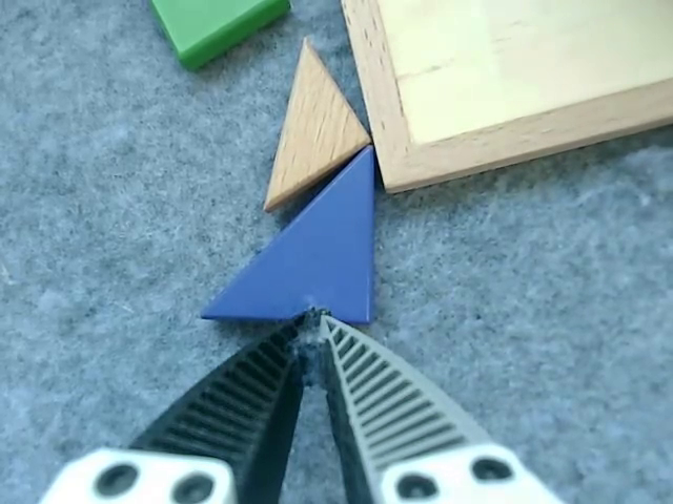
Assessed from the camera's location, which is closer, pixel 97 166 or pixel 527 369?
pixel 527 369

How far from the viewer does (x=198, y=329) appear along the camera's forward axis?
136mm

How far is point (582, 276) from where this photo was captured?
0.397 ft

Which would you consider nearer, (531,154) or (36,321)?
(531,154)

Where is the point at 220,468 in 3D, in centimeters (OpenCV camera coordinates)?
(-1.7, 3.3, 7.2)

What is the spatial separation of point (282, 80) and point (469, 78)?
5.2 centimetres

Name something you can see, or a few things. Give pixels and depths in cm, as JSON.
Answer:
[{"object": "bare wooden triangle", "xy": [314, 131], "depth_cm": 12.5}, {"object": "dark blue triangle", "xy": [314, 264], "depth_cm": 12.2}]

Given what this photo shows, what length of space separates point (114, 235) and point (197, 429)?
7.9 cm

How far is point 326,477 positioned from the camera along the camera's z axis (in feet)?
0.421

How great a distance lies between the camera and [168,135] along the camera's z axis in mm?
140

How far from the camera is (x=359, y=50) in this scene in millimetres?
124

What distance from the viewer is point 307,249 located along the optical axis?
0.122 meters

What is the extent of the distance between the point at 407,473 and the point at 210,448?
0.109 feet

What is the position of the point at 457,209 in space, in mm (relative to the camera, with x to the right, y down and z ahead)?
(32, -11, 126)

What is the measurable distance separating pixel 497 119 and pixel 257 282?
0.075 m

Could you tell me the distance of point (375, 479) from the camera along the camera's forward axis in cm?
7.1

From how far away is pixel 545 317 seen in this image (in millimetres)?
122
